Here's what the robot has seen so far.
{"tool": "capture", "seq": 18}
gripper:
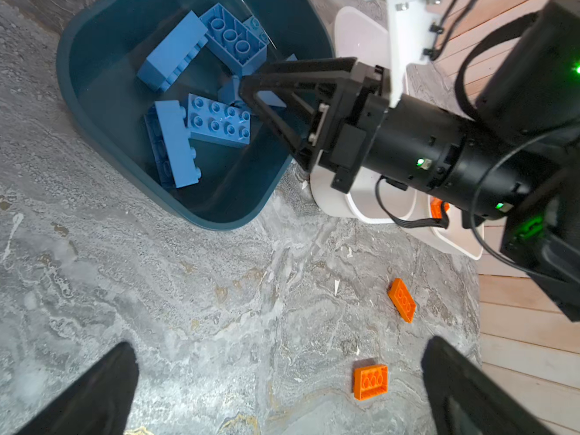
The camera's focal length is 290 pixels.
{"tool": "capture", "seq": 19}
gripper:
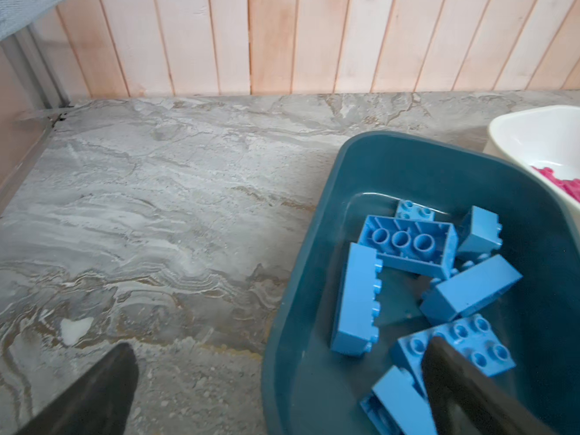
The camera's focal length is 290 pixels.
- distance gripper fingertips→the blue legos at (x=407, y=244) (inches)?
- 5.9 inches
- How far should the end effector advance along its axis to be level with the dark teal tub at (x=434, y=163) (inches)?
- 7.1 inches
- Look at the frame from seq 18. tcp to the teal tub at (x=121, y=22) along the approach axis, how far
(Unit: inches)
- 6.9 inches
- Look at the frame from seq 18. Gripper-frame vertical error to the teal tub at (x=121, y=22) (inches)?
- 3.7 inches up
